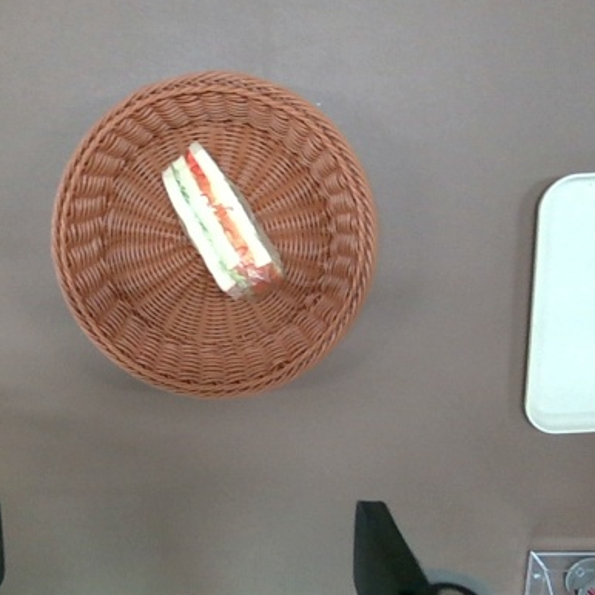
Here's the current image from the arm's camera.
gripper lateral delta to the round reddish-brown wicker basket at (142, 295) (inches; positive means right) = -2.8
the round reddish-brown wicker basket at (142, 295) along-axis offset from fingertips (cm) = 44.3
